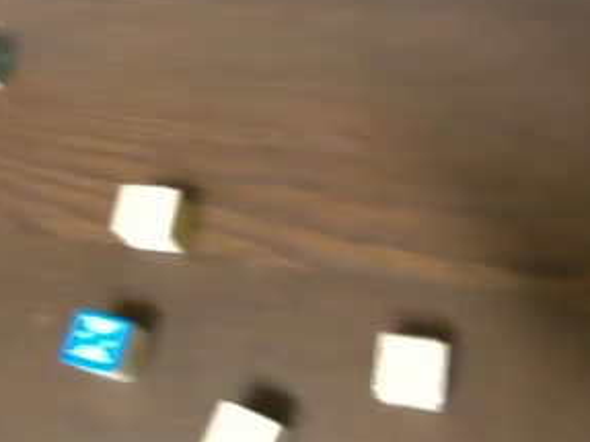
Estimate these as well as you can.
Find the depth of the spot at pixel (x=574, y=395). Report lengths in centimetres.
Around 33.6 centimetres.
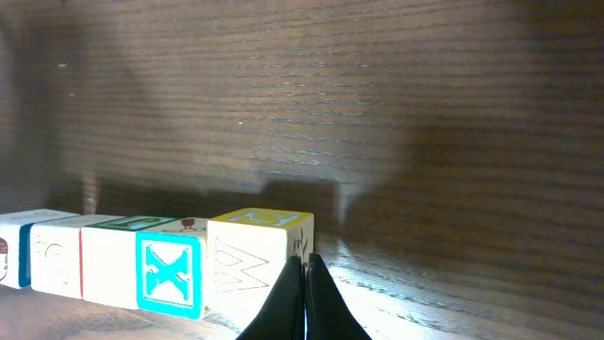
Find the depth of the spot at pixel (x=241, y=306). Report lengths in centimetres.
Around 9.7 centimetres.
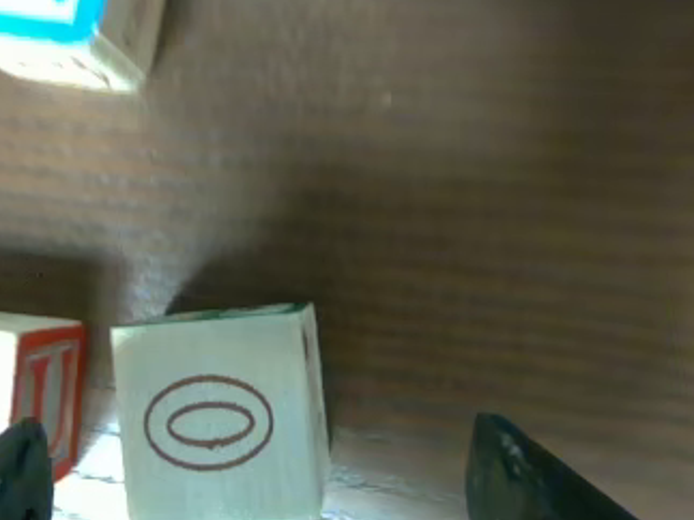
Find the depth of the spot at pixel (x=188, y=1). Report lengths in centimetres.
Around 13.3 centimetres.
